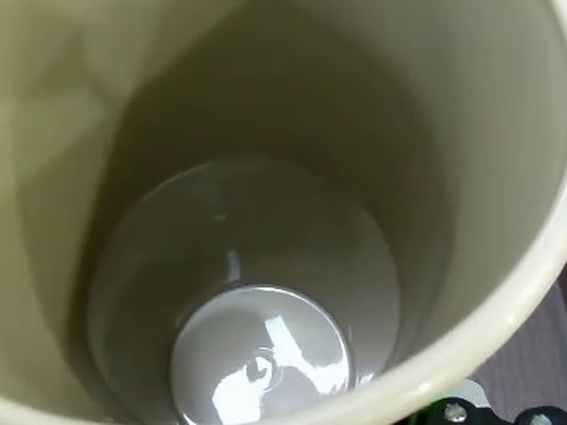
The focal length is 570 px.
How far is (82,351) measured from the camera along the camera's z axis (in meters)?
0.135

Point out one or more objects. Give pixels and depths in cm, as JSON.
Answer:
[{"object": "tan-brown cup", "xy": [201, 139], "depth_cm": 15.0}]

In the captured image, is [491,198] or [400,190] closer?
[491,198]

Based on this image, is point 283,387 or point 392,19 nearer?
point 392,19

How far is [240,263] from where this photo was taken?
0.167m

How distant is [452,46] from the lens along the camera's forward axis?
10.2 centimetres

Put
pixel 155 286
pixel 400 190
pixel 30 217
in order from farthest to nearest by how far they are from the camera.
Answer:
1. pixel 155 286
2. pixel 400 190
3. pixel 30 217

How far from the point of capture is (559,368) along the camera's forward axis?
188 millimetres

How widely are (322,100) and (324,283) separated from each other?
2.16 inches

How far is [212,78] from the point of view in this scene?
0.135 m

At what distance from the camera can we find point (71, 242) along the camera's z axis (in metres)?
0.134

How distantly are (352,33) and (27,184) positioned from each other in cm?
7.8

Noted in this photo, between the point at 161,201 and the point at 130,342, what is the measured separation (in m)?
0.040

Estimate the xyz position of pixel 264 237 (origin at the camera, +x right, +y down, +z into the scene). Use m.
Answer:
(-0.005, 0.007, 0.165)

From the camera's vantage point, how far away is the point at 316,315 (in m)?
0.165

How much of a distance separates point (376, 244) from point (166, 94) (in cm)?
6.9

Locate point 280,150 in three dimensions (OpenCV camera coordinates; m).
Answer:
(-0.001, -0.017, 0.155)

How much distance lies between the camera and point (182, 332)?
0.165 m
